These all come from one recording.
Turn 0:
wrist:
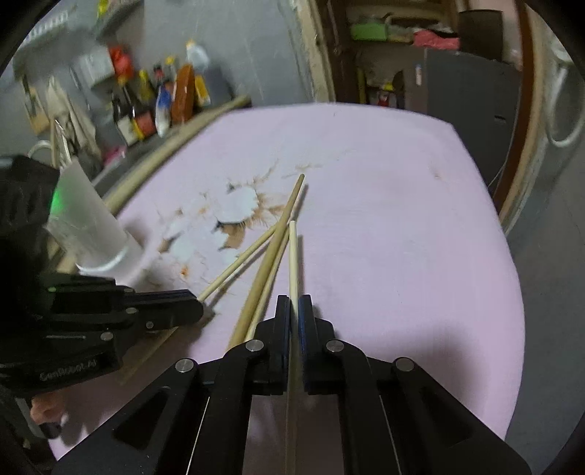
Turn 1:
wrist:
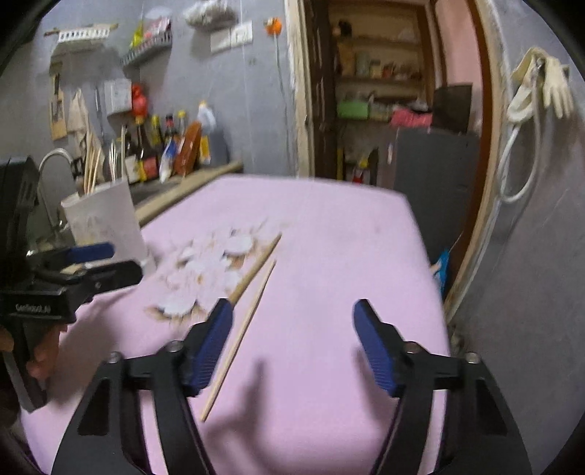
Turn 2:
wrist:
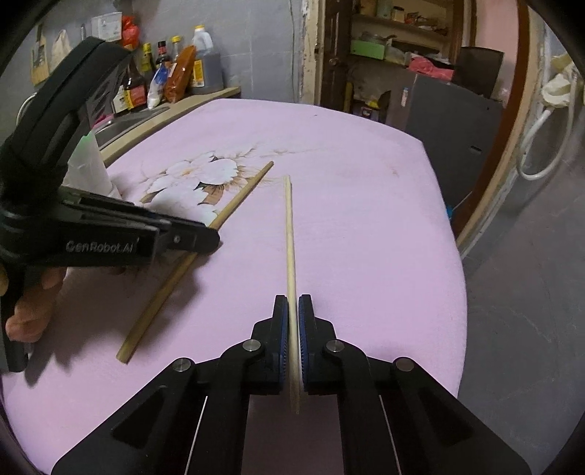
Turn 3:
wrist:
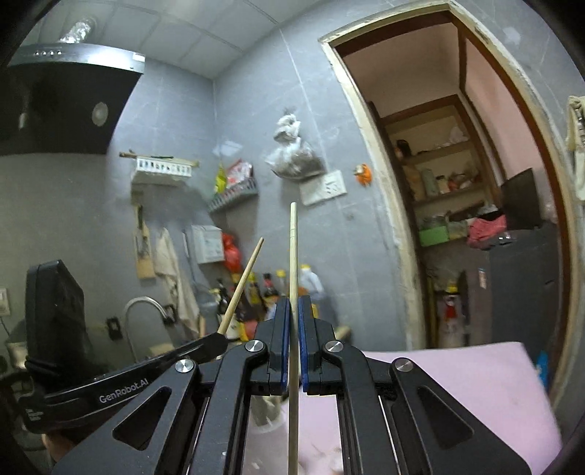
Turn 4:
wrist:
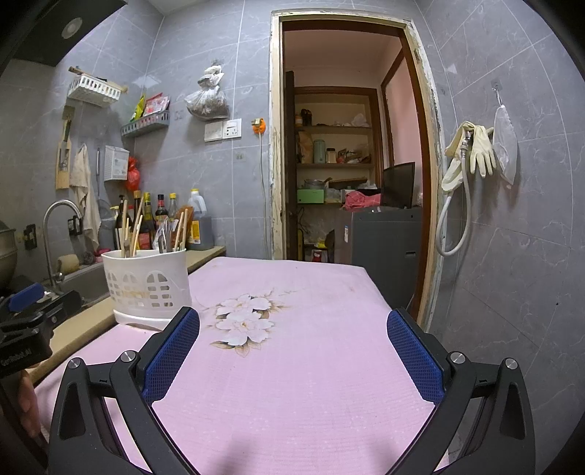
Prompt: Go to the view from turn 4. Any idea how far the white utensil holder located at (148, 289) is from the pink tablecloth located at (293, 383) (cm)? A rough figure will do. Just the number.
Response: 25

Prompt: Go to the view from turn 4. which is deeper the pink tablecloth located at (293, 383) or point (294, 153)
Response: point (294, 153)

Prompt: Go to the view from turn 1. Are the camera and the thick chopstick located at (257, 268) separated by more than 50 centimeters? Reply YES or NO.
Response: NO

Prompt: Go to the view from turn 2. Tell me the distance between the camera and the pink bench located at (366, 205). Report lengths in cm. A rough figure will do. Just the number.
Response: 19

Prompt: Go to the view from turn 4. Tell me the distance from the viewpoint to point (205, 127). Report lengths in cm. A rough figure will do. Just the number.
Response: 85

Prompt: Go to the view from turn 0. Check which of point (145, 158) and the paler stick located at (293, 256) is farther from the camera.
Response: point (145, 158)

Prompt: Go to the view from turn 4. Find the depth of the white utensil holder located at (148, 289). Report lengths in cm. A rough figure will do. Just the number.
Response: 30

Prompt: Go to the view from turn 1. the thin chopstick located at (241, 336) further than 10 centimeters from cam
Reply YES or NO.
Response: YES

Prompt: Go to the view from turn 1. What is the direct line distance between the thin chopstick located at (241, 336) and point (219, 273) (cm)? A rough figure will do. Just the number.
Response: 9

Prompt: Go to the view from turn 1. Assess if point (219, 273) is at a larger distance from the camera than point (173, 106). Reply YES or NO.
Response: NO

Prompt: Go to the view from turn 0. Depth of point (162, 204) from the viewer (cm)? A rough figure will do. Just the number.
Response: 26

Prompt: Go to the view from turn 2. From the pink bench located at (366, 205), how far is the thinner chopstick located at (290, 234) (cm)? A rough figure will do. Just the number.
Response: 8

